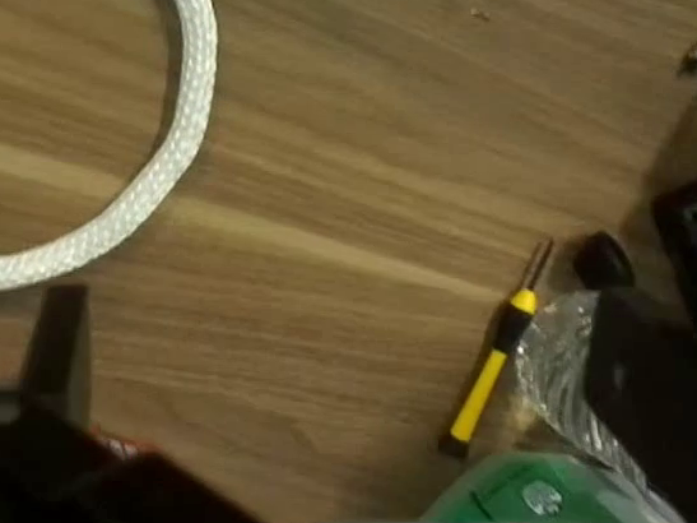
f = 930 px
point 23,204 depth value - 15 inches
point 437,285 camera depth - 17 inches
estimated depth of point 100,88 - 14 inches
